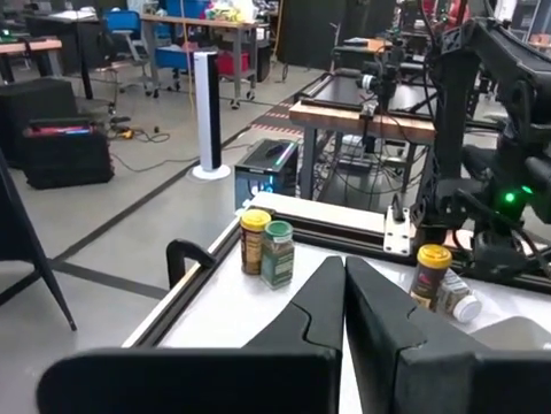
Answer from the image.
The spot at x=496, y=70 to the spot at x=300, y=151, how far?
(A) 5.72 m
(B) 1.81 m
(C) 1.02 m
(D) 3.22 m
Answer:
(B)
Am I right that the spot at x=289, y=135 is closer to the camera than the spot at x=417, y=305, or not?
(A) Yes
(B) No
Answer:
(B)
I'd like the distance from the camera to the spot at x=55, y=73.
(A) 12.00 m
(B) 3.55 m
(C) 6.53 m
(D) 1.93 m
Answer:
(B)
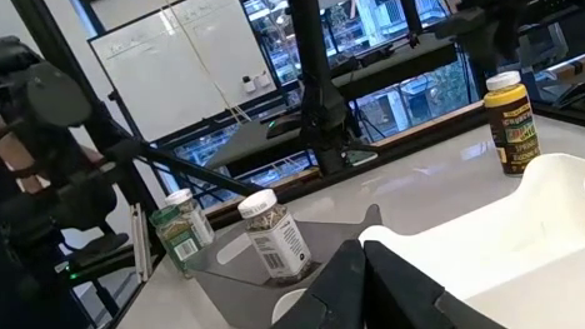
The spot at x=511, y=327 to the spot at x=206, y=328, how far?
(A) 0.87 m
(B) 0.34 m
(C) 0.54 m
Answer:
(B)
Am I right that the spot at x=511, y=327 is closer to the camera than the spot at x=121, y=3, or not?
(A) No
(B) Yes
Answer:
(B)
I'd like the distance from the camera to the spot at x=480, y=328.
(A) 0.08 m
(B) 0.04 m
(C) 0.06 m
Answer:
(C)
